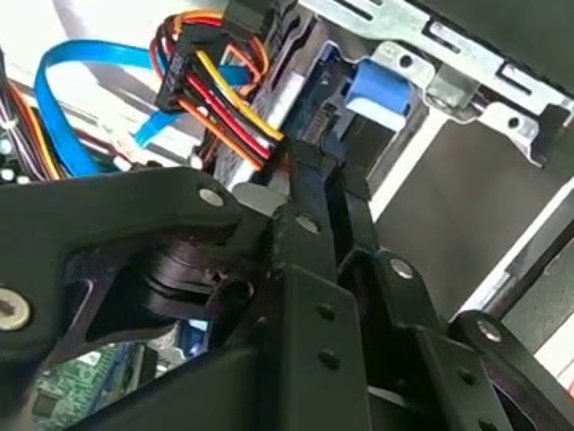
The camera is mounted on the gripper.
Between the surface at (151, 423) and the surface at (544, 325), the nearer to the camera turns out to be the surface at (151, 423).
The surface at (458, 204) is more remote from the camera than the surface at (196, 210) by 0.15 m.
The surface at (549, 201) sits 0.18 m from the camera.
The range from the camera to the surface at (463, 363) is 0.10 m.
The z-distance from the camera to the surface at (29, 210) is 0.08 m.
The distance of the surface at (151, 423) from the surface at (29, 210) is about 0.03 m.
